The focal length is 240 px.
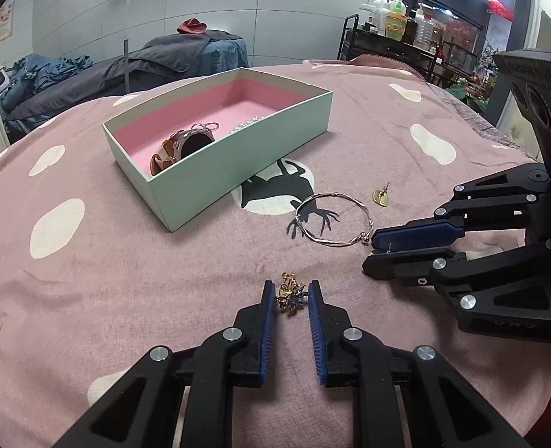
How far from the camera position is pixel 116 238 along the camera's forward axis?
0.484 ft

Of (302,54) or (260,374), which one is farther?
(302,54)

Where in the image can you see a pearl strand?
(248, 122)

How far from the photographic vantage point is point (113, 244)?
0.474 feet

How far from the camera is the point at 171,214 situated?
0.502 ft

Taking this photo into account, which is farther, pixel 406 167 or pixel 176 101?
pixel 176 101

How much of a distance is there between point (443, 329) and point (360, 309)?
5.2cm

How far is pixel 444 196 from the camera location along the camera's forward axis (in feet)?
0.582

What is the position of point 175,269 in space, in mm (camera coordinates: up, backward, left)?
(-27, -137, 61)

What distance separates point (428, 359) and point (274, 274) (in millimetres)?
95

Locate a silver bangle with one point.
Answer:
(332, 218)

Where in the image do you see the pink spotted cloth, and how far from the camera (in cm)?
(94,266), 12.9 cm

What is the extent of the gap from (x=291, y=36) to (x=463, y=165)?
1.306 m

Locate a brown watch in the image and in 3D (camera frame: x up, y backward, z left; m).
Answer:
(181, 148), at (0.060, -0.175, 0.075)

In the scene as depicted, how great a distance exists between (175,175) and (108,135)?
110mm

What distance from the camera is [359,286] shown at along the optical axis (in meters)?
0.129

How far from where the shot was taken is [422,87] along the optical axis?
399 millimetres

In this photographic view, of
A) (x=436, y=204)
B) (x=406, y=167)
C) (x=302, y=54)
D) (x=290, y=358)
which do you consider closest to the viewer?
(x=290, y=358)

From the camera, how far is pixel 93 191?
179 mm

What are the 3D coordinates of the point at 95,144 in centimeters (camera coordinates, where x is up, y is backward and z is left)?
(10.4, -24.0, 23.9)

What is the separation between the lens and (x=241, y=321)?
0.301ft
